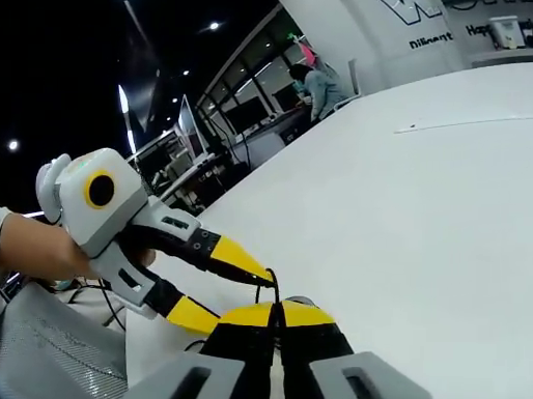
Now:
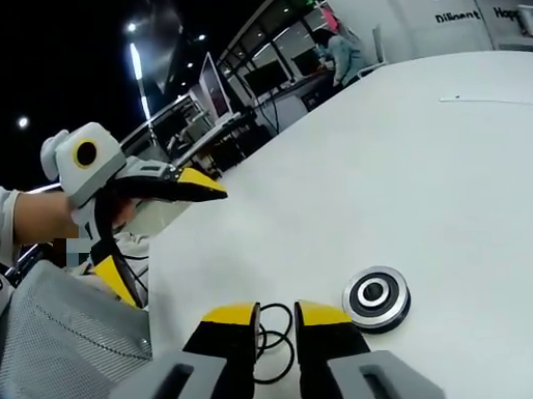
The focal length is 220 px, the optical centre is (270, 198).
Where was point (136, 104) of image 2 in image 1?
[123, 137]
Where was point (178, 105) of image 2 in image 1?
[163, 140]
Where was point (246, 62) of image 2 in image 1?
[229, 98]
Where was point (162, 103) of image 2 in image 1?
[146, 138]
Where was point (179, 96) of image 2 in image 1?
[164, 131]
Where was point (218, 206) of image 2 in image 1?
hidden
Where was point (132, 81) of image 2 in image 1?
[119, 113]
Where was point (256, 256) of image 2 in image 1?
[213, 289]
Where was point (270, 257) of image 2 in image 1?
[223, 290]
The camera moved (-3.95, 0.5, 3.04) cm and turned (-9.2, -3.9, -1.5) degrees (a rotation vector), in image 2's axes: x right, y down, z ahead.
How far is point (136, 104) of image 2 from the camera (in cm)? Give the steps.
Match in image 1: (123, 137)
Lens distortion: too large to triangulate
Depth by eye ≈ 375.9 cm
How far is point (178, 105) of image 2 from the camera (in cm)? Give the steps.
Match in image 1: (163, 140)
Lens distortion: too large to triangulate
Depth by eye ≈ 440.2 cm
